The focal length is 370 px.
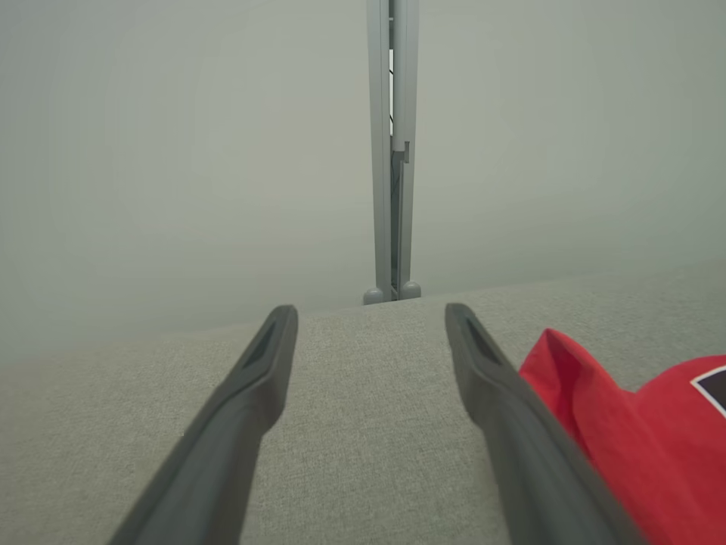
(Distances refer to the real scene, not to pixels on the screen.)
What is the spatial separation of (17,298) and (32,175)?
0.22 metres

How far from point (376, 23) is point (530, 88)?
27.6 centimetres

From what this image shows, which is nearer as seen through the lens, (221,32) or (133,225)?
(221,32)

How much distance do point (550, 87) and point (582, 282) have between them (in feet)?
1.23

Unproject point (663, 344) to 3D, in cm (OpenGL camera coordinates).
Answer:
(26.8, -6.4, -30.9)

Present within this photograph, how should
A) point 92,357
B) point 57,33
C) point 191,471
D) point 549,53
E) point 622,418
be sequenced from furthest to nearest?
point 549,53
point 57,33
point 92,357
point 622,418
point 191,471

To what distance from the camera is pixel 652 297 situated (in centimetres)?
39.9

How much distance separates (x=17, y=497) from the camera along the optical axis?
21.8cm

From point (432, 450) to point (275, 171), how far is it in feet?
1.66

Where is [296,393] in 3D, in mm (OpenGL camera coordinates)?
(-50, -93, -284)

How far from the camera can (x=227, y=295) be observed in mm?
682

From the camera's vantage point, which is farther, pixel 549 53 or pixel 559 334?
pixel 549 53

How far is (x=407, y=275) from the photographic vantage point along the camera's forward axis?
0.74m

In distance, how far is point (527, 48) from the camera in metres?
0.59

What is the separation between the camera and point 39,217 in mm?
582

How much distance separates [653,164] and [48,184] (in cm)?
105.9

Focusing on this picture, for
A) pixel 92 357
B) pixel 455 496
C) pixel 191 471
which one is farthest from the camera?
pixel 92 357

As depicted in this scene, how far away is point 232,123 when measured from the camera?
1.878ft

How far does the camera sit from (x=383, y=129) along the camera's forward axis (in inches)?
24.06

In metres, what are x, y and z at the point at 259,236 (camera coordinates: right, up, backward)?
(-0.175, 0.062, -0.647)

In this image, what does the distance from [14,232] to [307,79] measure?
51.6 centimetres

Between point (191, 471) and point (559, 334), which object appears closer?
point (191, 471)

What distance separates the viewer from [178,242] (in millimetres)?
631
